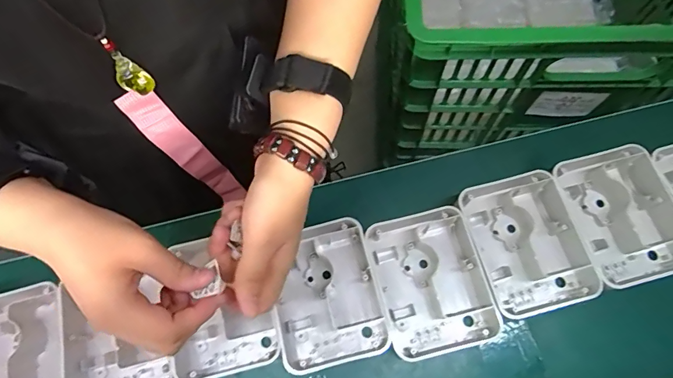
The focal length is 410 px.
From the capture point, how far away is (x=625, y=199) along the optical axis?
40.0 cm

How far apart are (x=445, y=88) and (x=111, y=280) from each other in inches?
17.33

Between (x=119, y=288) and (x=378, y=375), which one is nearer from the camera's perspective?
(x=119, y=288)

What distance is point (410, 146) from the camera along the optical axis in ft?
2.299

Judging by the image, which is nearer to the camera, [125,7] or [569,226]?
[125,7]

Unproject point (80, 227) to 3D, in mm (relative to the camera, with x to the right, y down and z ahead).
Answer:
(-152, 23, 245)

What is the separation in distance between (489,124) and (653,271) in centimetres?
29.4

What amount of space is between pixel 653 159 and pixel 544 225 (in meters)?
0.121

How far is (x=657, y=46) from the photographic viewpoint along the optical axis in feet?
1.433

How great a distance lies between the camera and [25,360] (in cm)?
38.6

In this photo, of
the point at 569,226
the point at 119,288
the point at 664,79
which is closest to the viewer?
the point at 119,288

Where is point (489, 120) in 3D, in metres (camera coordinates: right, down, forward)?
(0.228, -0.102, 0.617)

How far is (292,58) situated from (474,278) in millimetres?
279

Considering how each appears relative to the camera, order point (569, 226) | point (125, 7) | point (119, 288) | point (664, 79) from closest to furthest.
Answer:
1. point (125, 7)
2. point (119, 288)
3. point (569, 226)
4. point (664, 79)

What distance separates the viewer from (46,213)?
24.4 centimetres

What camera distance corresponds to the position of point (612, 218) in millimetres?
411

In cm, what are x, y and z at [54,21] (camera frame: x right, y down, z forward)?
(-14.0, -8.3, 20.5)

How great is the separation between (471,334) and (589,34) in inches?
12.88

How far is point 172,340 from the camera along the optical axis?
24.7 centimetres

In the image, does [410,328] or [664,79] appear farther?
[664,79]

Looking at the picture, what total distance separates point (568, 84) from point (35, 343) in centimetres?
65.2

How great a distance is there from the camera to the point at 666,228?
0.405m

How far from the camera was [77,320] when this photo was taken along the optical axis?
0.408 metres
